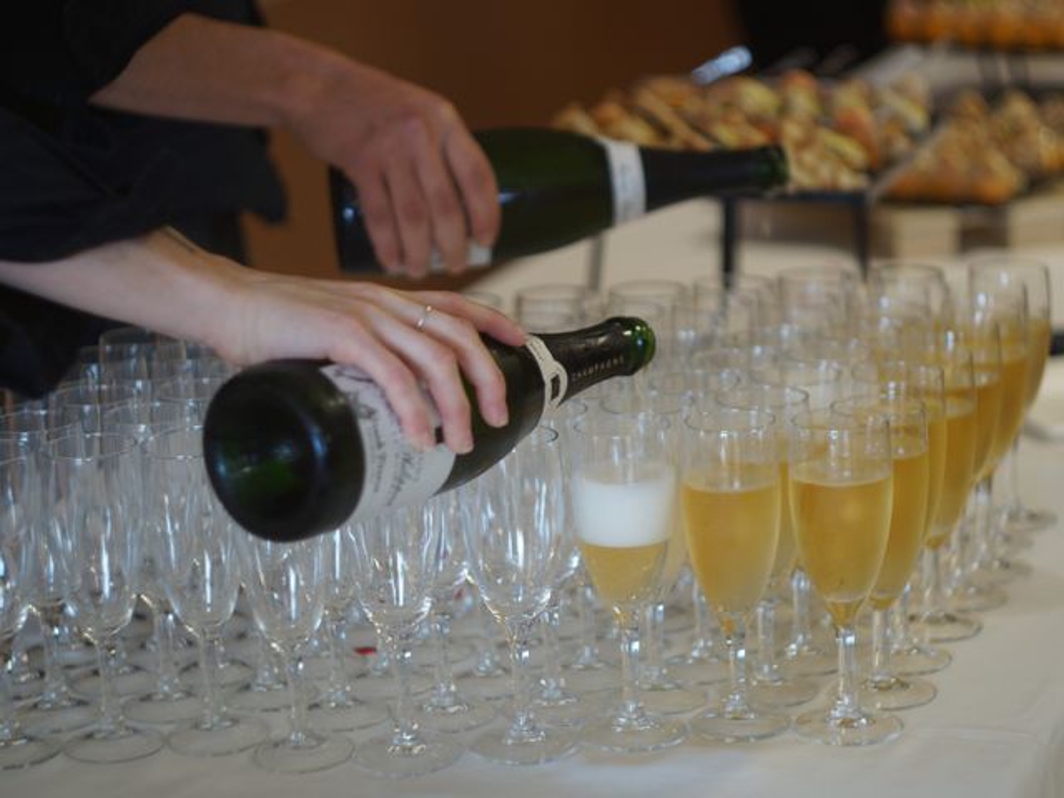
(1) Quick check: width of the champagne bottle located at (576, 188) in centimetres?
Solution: 7 cm.
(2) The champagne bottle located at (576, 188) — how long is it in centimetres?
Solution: 31 cm.
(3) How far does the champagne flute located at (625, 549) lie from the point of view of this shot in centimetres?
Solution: 128 cm.
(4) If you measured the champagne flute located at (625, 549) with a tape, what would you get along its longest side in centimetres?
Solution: 17 cm.
